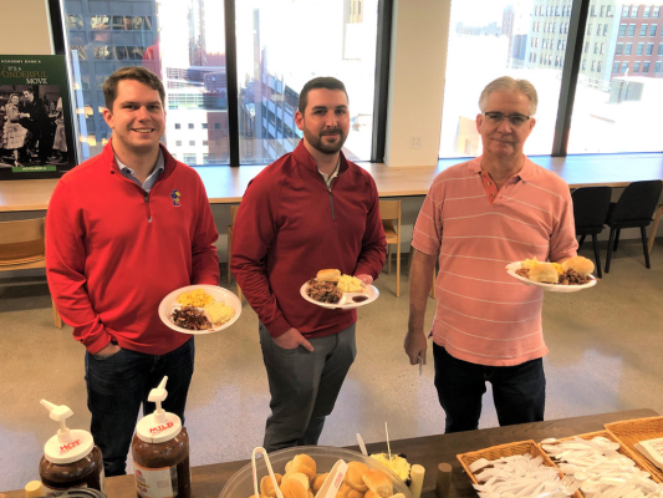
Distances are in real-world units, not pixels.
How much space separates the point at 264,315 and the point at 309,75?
363cm

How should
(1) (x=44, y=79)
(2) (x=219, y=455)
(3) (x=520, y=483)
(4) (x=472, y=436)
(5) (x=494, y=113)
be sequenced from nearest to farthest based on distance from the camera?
(3) (x=520, y=483), (4) (x=472, y=436), (5) (x=494, y=113), (2) (x=219, y=455), (1) (x=44, y=79)

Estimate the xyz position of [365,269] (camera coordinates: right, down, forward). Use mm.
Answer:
(130, 79, 2055)

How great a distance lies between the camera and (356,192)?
198cm

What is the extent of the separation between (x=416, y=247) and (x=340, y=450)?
3.08 feet

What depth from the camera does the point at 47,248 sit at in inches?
67.4

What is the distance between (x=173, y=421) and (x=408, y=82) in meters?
4.38

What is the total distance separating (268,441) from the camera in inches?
83.4

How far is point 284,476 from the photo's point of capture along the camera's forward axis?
109 centimetres

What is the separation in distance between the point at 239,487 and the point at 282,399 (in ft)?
3.13

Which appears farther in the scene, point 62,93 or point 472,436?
point 62,93

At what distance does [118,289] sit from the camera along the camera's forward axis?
68.8 inches

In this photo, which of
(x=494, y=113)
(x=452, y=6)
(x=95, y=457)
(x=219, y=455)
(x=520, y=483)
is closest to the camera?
(x=95, y=457)

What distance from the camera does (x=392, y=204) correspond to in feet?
13.8

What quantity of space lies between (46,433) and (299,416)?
59.5 inches

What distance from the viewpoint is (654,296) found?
4484 millimetres

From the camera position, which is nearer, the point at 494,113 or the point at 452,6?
the point at 494,113

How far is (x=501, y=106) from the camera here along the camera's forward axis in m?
1.74

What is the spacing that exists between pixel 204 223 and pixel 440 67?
364cm

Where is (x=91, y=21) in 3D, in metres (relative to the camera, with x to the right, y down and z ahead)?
(-2.00, -1.90, 4.44)

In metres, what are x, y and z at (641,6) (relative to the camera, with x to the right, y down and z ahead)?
(3.24, -2.53, 5.57)

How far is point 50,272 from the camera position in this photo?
67.5 inches
